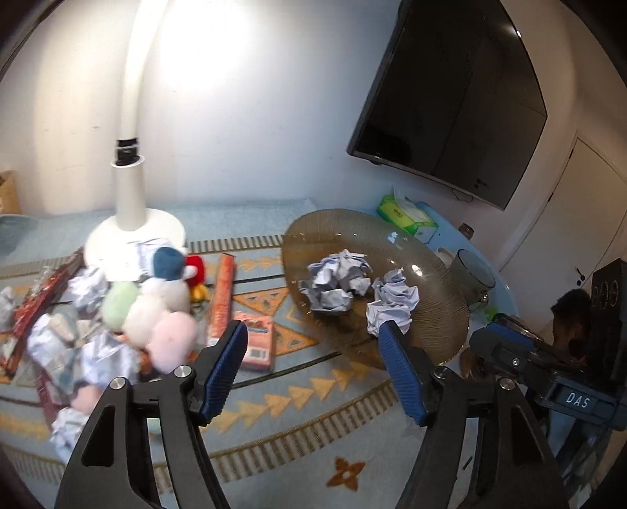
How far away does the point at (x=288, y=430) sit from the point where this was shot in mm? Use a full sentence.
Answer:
Seen from the camera, the point at (x=288, y=430) lies at a depth of 183 mm.
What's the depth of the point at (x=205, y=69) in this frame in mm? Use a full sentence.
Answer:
The point at (x=205, y=69) lies at roughly 236 mm from the camera.
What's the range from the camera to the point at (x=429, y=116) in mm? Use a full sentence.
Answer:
In this image, the depth of the point at (x=429, y=116) is roughly 329 mm.
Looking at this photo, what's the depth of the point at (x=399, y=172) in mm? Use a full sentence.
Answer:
The distance from the camera to the point at (x=399, y=172) is 555 mm.
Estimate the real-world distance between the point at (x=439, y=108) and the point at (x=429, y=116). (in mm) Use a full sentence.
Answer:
distance from the point at (x=439, y=108) to the point at (x=429, y=116) is roughly 30 mm
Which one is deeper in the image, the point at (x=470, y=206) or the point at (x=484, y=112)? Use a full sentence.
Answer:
Of the point at (x=484, y=112) and the point at (x=470, y=206), the one farther from the camera is the point at (x=470, y=206).
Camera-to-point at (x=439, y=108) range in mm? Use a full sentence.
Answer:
Relative to the camera, the point at (x=439, y=108) sits at a depth of 322 mm.
